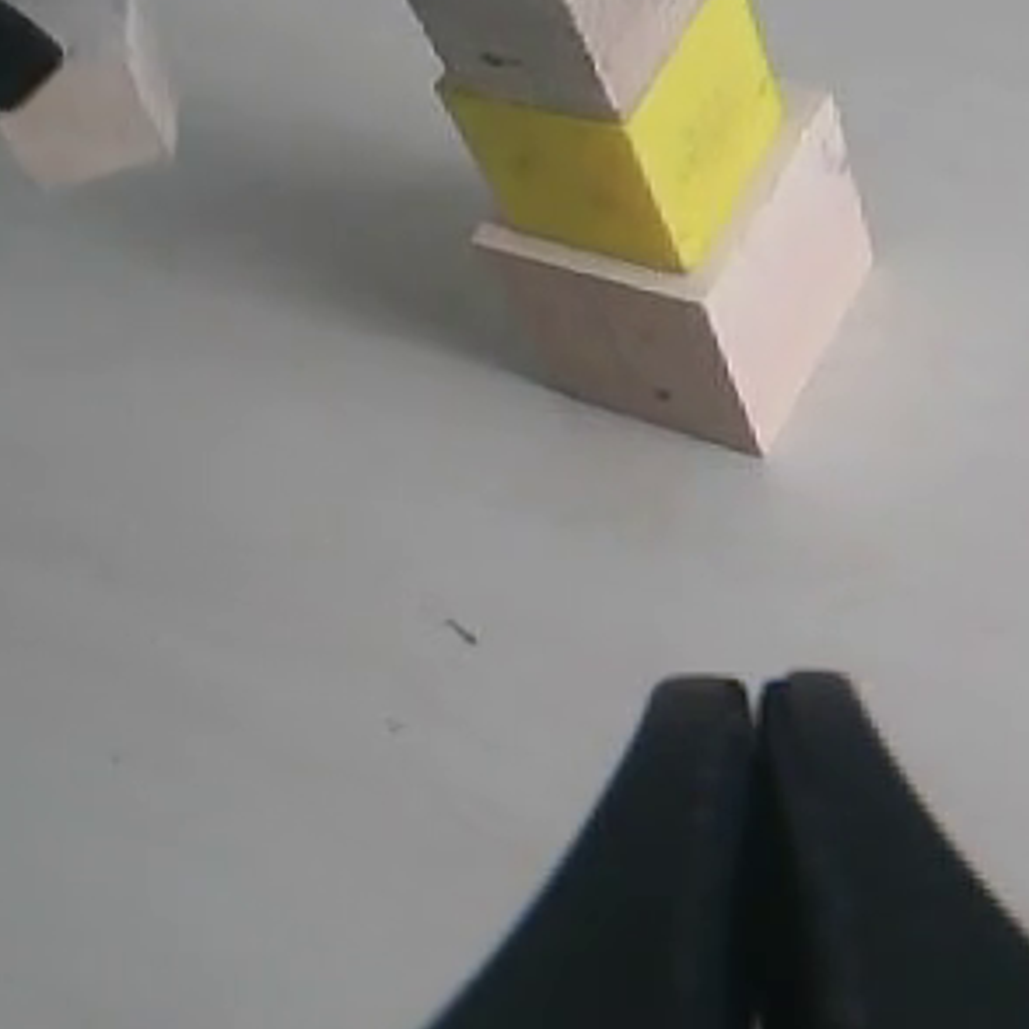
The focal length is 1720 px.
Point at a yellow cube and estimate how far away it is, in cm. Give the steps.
Location: (642, 190)
Endpoints: (499, 205), (775, 85)
Size in the image = √((775 - 499)² + (205 - 85)²) = 301 px
Real size ≈ 8.3 cm
Depth = focal length · real size / size in the image = 1720 · 8.3 / 301 = 47.4 cm
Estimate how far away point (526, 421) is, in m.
0.556
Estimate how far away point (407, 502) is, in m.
0.547
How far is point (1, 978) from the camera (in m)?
0.481
